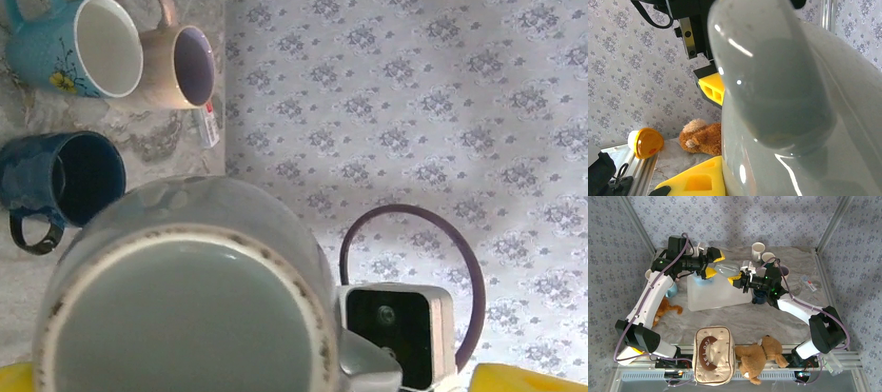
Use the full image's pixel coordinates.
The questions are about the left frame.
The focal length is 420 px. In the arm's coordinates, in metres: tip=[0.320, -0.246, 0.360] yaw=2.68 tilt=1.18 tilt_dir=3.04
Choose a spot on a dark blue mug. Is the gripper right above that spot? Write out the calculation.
Dark blue mug: pixel (66, 183)
Going straight down, the gripper lands at: (261, 386)
Gap right in the image ~ 0.231 m (as if seen from straight overhead; perspective puts the point's pixel left of the landing spot)
Gap up in the image ~ 0.046 m
Image right, in the arm's axes = (cos(yaw), sin(yaw)) = (cos(2.68), sin(2.68)) = (-0.895, 0.445)
Image up, in the arm's axes = (-sin(yaw), cos(yaw)) = (-0.445, -0.895)
Move = gap right * image right + gap up * image up = 0.231 * (-0.895, 0.445) + 0.046 * (-0.445, -0.895) = (-0.227, 0.062) m
New position = tip + move = (0.320, -0.246) + (-0.227, 0.062) = (0.093, -0.184) m
Distance to move = sqrt((-0.227)**2 + 0.062**2) = 0.235 m
Lined up (within 0.02 m)? 0.235 >= 0.02, so no
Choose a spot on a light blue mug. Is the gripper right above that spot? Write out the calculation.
Light blue mug: pixel (72, 53)
Going straight down, the gripper lands at: (261, 386)
Gap right in the image ~ 0.171 m (as if seen from straight overhead; perspective puts the point's pixel left of the landing spot)
Gap up in the image ~ 0.150 m
Image right, in the arm's axes = (cos(yaw), sin(yaw)) = (cos(2.68), sin(2.68)) = (-0.895, 0.445)
Image up, in the arm's axes = (-sin(yaw), cos(yaw)) = (-0.445, -0.895)
Move = gap right * image right + gap up * image up = 0.171 * (-0.895, 0.445) + 0.150 * (-0.445, -0.895) = (-0.220, -0.058) m
New position = tip + move = (0.320, -0.246) + (-0.220, -0.058) = (0.100, -0.304) m
Distance to move = sqrt((-0.220)**2 + (-0.058)**2) = 0.228 m
Lined up (within 0.02 m)? 0.228 >= 0.02, so no
